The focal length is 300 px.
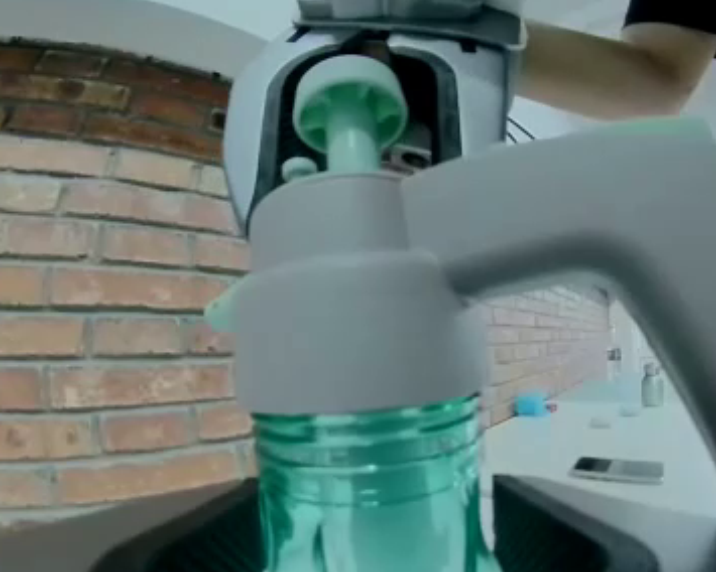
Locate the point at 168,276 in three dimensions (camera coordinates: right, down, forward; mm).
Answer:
(-254, -18, 381)

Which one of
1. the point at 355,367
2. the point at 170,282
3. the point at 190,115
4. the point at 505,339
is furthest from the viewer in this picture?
the point at 505,339

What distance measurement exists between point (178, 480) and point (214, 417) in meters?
0.096

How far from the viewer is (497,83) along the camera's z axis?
0.103 meters

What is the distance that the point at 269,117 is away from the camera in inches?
4.56

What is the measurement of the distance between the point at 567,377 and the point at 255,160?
1626 mm

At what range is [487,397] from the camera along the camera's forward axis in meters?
0.763

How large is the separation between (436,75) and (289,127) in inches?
2.39

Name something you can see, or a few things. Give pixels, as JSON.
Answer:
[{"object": "clear green spray bottle", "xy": [372, 564]}]

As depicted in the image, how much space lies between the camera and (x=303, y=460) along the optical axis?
57 millimetres

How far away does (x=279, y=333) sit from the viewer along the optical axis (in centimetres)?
6.2

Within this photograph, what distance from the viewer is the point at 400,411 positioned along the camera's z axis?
0.179ft

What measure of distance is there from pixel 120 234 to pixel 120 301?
0.291 feet

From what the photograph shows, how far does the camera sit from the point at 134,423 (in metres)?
0.308

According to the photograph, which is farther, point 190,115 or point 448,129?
point 190,115

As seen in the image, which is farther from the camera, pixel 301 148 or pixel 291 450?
pixel 301 148

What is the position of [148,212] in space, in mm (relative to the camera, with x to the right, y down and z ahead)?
(-288, -108, 382)

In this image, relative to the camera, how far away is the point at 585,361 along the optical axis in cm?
150.6
